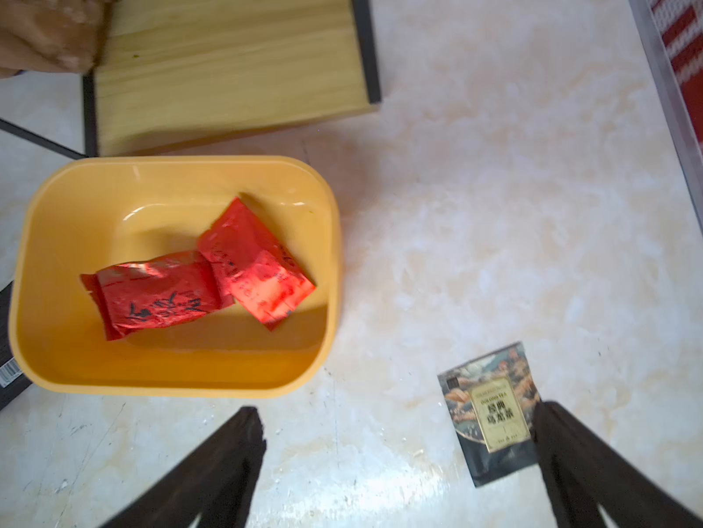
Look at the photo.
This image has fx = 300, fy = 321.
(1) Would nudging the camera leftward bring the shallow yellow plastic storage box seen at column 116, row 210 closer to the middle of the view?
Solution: yes
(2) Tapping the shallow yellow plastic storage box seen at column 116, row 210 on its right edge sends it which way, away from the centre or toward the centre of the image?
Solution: away from the centre
